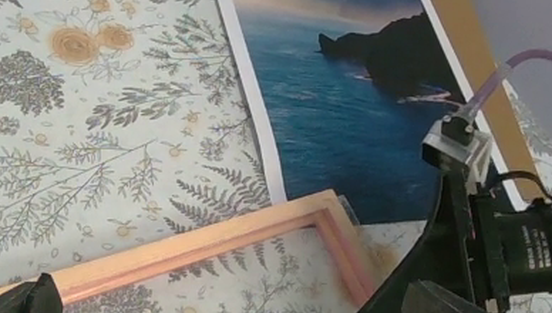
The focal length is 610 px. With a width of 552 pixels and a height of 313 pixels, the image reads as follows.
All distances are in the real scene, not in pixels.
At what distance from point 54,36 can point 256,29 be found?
0.664 ft

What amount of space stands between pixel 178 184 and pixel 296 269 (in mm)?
120

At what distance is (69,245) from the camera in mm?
429

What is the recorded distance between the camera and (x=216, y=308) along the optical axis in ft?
1.482

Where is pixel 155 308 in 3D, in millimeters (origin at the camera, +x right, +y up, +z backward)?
(-88, -110, -431)

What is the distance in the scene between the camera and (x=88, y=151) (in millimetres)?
476

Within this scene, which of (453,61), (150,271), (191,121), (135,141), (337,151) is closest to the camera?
(150,271)

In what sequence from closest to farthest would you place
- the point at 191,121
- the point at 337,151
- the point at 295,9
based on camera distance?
the point at 191,121
the point at 337,151
the point at 295,9

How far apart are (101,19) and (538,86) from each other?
0.543 m

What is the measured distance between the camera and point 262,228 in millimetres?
488

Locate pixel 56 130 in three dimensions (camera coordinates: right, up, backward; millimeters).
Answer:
(-173, 20, -473)

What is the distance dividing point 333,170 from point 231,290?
0.545ft

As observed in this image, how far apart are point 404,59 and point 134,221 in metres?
0.384

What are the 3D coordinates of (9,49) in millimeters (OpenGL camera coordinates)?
(-218, 87, -493)

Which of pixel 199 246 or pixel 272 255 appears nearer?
pixel 199 246

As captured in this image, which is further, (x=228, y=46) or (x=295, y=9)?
(x=295, y=9)

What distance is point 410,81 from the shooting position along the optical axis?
690 millimetres

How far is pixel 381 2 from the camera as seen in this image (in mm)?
745

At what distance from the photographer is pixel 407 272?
1.320ft

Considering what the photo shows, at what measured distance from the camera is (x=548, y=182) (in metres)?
0.709

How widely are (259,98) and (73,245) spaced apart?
9.07 inches

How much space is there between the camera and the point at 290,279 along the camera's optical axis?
1.619 feet

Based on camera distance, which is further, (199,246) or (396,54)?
(396,54)
